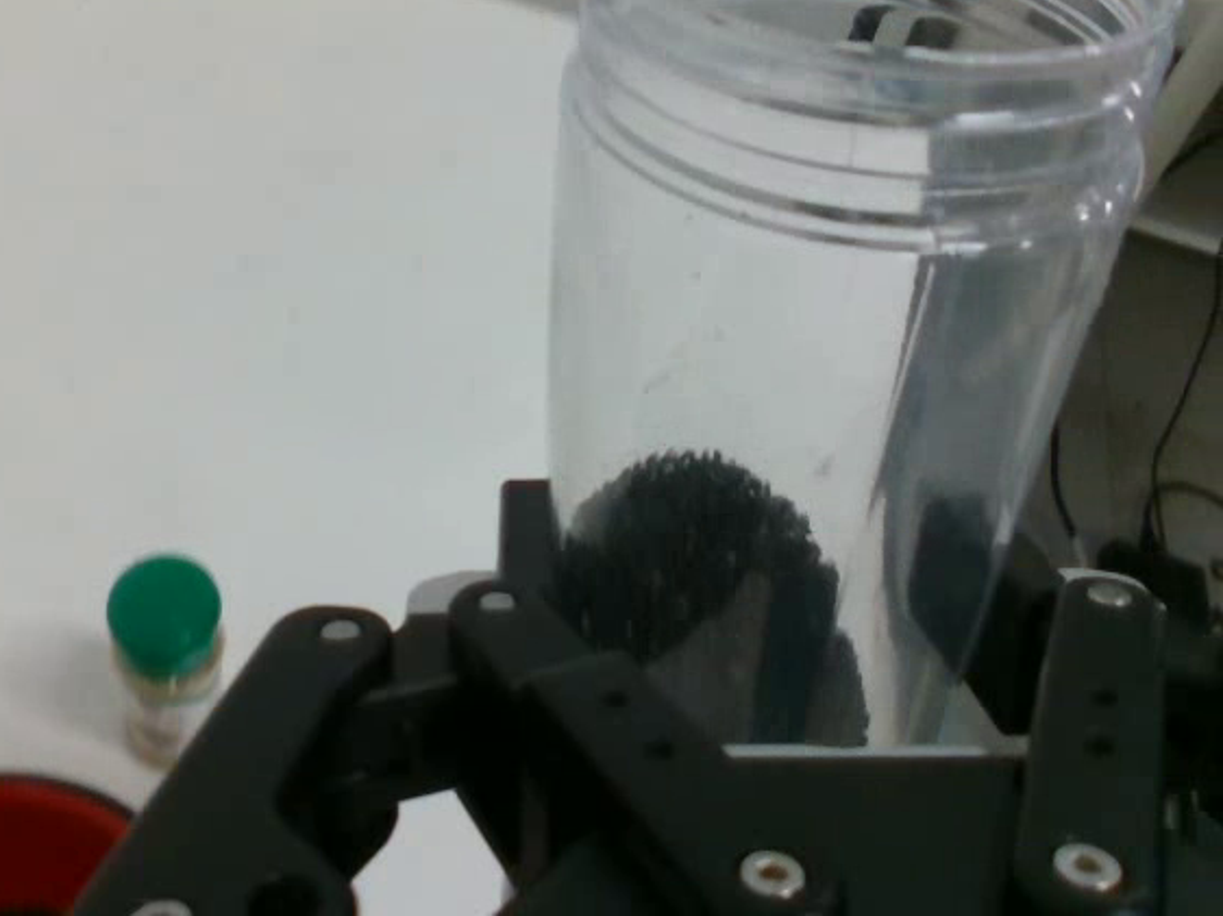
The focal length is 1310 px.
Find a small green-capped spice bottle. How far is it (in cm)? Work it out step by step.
Pixel: (166, 601)
Opposite edges: (118, 668), (221, 650)
Size in pixels = √((221 - 118)² + (668 - 650)²) = 105 px
Actual size ≈ 3.5 cm
Depth = focal length × actual size / size in pixels = 1310 × 3.5 / 105 = 43.7 cm
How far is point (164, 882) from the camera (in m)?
0.099
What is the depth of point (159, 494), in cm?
58.2
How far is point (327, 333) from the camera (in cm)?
65.1
